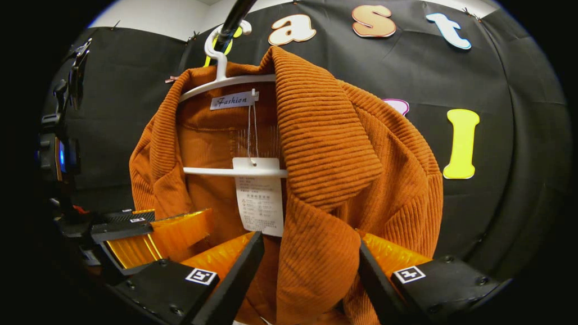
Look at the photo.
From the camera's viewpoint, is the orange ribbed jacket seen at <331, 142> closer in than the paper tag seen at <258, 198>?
yes
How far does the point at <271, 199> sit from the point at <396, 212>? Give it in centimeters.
10.7 cm
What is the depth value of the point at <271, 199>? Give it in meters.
0.163 m
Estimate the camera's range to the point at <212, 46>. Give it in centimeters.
14.7 cm
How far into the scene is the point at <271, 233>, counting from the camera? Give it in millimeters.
170 mm
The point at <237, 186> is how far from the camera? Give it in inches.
6.8 in
